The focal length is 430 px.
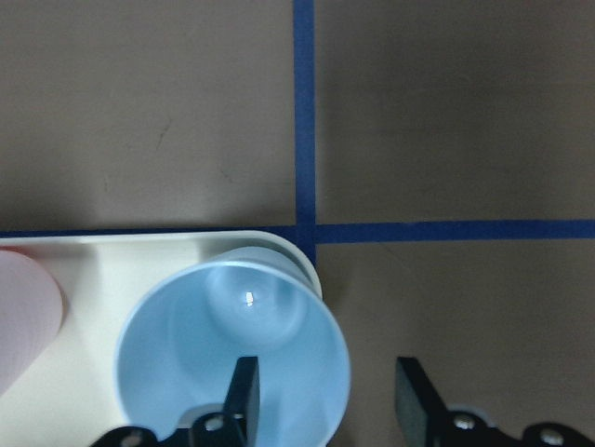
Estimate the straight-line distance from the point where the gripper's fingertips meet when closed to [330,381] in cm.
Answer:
0.2

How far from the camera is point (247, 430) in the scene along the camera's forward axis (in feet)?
0.39

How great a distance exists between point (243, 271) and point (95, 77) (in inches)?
4.64

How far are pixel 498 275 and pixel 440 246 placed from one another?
0.04 m

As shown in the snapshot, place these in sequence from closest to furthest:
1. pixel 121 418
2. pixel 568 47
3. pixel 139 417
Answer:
pixel 139 417, pixel 568 47, pixel 121 418

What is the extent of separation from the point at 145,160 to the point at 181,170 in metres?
0.02

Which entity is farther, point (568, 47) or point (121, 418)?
point (121, 418)

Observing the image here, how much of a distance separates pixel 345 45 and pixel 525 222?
0.13 m

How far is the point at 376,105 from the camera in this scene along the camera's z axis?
21.1 cm

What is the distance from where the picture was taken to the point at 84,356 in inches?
8.85

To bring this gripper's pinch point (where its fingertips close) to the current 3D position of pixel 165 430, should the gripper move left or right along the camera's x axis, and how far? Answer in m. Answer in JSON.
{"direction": "left", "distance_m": 0.061}

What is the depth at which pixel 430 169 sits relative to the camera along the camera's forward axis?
216mm

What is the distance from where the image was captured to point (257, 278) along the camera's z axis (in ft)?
0.72

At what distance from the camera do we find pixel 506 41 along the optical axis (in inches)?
8.17

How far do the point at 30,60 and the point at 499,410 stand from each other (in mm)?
299

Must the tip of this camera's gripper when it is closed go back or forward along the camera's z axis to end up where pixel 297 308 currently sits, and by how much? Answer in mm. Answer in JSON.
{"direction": "forward", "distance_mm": 60}

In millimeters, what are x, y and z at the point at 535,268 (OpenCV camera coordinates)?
(122, 22, 223)

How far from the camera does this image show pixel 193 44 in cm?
20.6

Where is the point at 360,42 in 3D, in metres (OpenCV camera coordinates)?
(0.029, -0.088, 0.207)

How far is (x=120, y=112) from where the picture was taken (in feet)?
0.69

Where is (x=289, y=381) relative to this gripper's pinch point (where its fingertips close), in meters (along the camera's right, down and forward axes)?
(-0.017, 0.011, 0.029)

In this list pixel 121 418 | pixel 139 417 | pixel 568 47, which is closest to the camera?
pixel 139 417

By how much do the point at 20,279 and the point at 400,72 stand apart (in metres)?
0.20

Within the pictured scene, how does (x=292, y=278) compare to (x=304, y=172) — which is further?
(x=304, y=172)

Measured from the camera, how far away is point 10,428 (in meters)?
0.23

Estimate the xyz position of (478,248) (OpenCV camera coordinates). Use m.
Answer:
(0.092, 0.012, 0.221)
